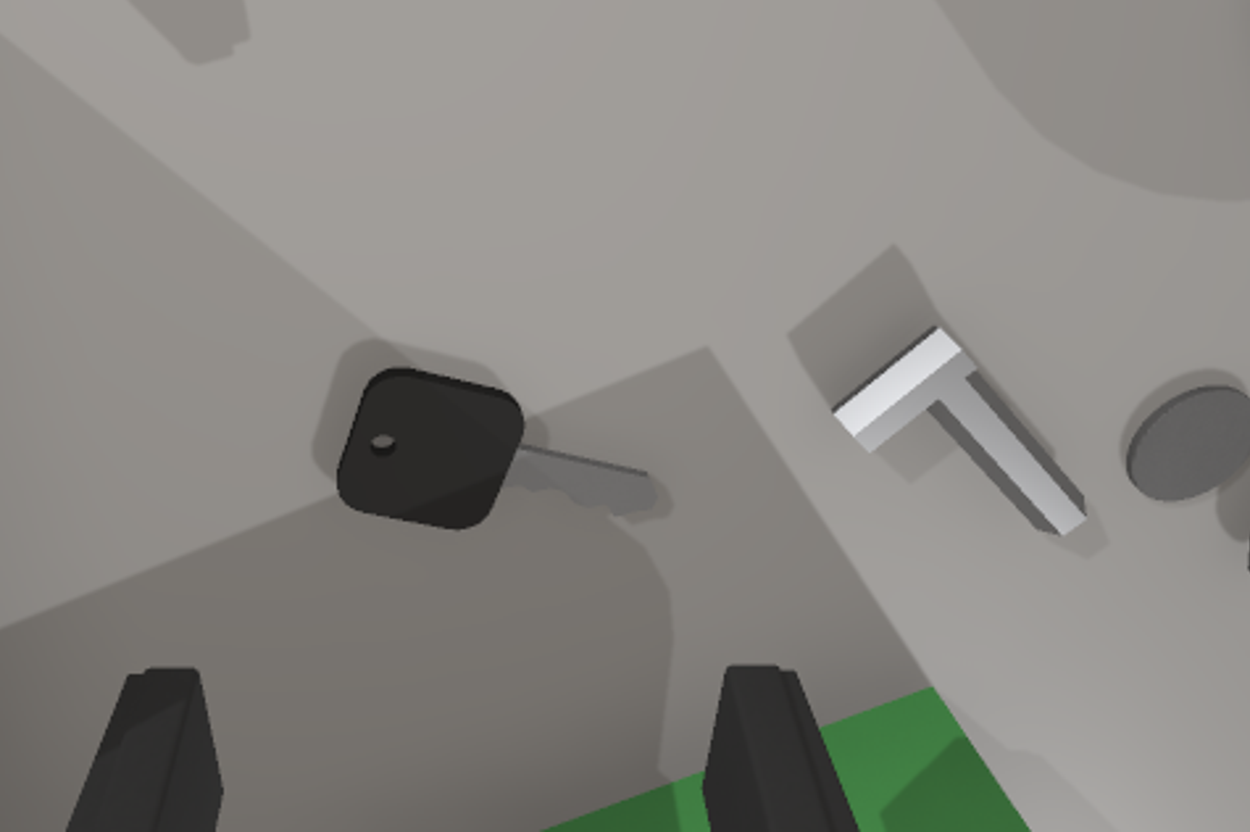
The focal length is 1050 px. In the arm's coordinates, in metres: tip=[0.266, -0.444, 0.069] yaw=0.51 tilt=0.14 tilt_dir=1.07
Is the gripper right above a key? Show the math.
Key: pixel (461, 456)
Going straight down, the gripper lands at: (431, 521)
Gap right in the image ~ 0.005 m
Gap up in the image ~ 0.012 m
Image right, in the arm's axes = (cos(yaw), sin(yaw)) = (cos(0.51), sin(0.51)) = (0.873, 0.488)
Image up, in the arm's axes = (-sin(yaw), cos(yaw)) = (-0.488, 0.873)
Move = gap right * image right + gap up * image up = 0.005 * (0.873, 0.488) + 0.012 * (-0.488, 0.873) = (-0.001, 0.013) m
Target = tip + move = (0.266, -0.444) + (-0.001, 0.013) = (0.265, -0.431) m
Distance to move = sqrt((-0.001)**2 + 0.013**2) = 0.013 m
Lined up (within 0.02 m)? 0.013 < 0.02, so yes
